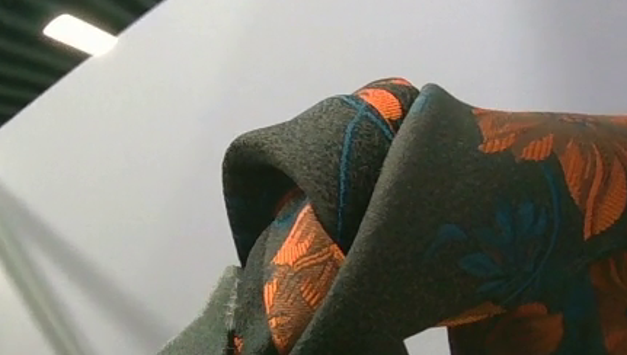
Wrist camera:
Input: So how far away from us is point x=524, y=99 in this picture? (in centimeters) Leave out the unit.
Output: 81.9
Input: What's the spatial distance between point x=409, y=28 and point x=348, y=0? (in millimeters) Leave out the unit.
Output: 89
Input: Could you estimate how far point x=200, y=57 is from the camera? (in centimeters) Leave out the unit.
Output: 89.3
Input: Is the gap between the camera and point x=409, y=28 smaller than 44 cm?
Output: no
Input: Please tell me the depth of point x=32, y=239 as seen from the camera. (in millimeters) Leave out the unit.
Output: 949
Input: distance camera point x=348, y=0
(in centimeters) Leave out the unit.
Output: 85.2
